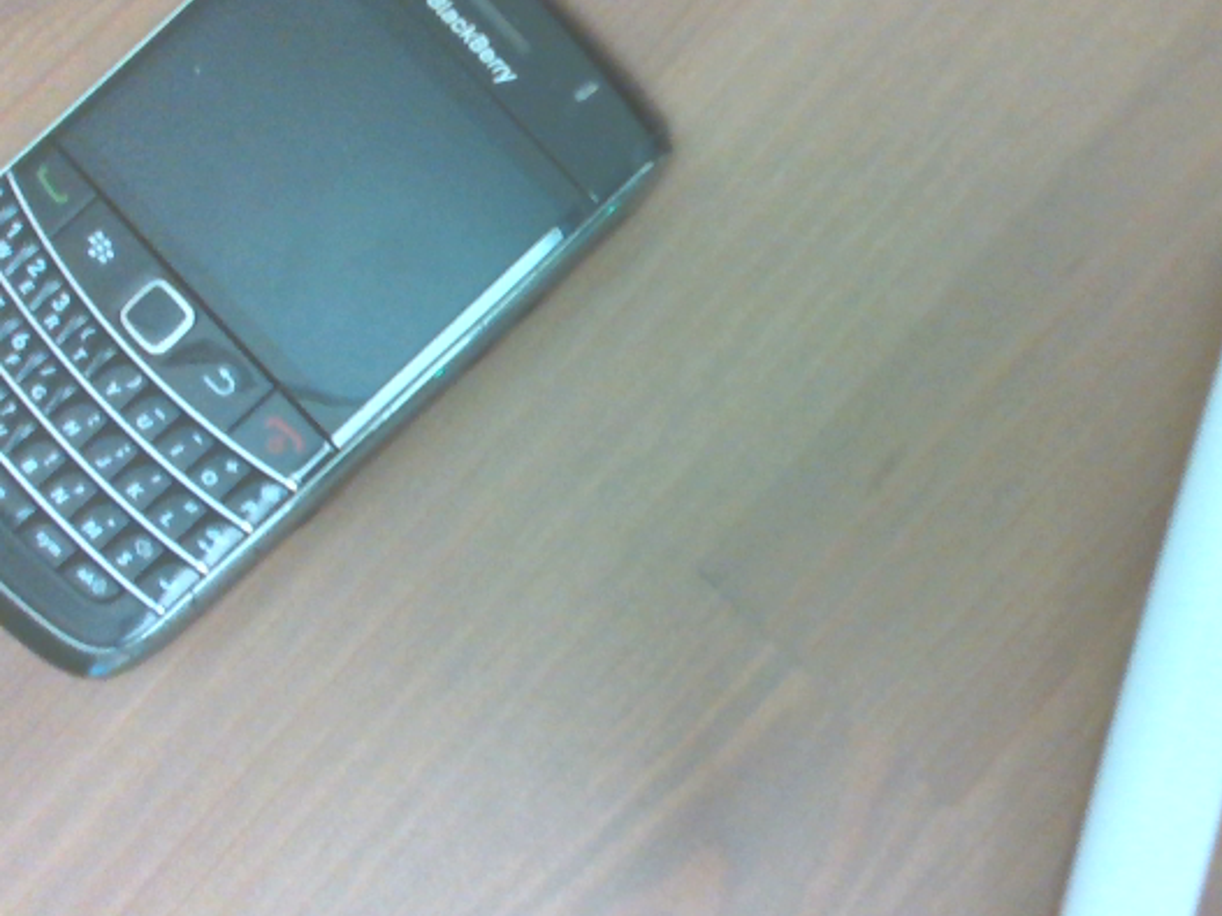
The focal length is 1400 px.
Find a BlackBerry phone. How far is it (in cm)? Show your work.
Location: (362, 149)
Edges: (80, 102), (389, 433)
Size in the image = √((389 - 80)² + (433 - 102)²) = 453 px
Physical size ≈ 6.8 cm
Distance from the camera = focal length · physical size / size in the image = 1400 · 6.8 / 453 = 21.0 cm
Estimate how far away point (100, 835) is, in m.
0.21
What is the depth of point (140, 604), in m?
0.21
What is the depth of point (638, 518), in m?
0.21
